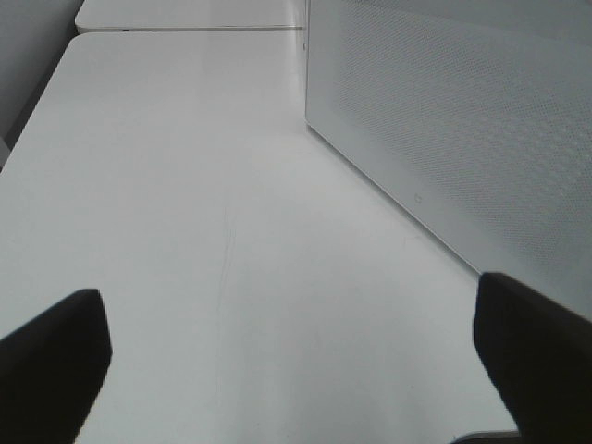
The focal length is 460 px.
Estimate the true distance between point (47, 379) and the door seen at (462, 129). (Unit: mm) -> Approximately 326 millimeters.
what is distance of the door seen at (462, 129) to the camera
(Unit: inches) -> Approximately 13.8 inches.
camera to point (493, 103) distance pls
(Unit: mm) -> Approximately 318 millimeters.
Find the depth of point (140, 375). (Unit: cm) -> Approximately 35.6 centimeters.
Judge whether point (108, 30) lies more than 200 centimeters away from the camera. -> No.
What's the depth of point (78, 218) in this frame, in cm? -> Approximately 45.9 centimeters.
